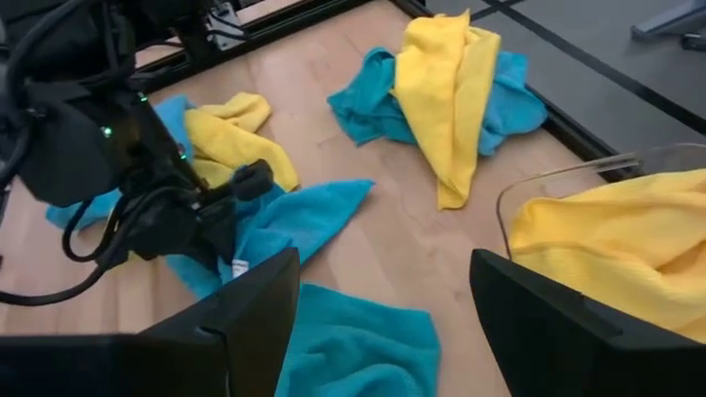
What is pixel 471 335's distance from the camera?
0.312 metres

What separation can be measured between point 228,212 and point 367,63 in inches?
10.49

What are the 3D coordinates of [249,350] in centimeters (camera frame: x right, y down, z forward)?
(-2.0, 2.9, 6.8)

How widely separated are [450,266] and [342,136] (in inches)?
9.15

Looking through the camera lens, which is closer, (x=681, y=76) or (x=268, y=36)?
(x=268, y=36)

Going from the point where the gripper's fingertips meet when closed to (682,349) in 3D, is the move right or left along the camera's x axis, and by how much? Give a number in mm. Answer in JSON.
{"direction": "right", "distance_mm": 32}

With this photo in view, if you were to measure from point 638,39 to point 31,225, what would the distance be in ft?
7.924

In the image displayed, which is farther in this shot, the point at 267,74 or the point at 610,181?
the point at 267,74

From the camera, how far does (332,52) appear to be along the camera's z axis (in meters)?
0.611

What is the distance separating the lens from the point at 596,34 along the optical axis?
72.78 inches

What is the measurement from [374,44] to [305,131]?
215mm

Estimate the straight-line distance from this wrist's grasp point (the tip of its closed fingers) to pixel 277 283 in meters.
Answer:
0.039

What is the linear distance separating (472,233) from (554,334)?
31.2cm

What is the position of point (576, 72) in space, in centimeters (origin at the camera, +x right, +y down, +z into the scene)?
(108.0, -62.9, 173.7)

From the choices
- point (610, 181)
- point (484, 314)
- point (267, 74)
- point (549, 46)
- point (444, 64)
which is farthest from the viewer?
point (549, 46)

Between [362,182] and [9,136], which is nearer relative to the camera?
[9,136]

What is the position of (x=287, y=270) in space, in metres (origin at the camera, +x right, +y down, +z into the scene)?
(-0.017, 0.017, 0.089)

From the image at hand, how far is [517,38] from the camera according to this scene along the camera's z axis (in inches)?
77.75

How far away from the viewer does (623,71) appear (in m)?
1.668

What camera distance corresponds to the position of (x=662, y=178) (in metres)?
0.210

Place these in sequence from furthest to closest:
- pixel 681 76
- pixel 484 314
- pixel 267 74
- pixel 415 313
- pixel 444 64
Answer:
pixel 681 76, pixel 267 74, pixel 444 64, pixel 415 313, pixel 484 314

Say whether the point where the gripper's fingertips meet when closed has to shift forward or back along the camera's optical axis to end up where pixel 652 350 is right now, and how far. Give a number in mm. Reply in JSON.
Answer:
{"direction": "back", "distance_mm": 58}

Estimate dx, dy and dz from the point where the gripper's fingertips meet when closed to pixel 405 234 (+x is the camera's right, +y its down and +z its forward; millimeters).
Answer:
(42, 18, 274)

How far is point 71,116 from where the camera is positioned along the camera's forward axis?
9.05 inches

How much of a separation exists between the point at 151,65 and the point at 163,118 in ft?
0.857

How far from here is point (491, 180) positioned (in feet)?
1.319

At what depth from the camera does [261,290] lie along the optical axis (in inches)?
2.95
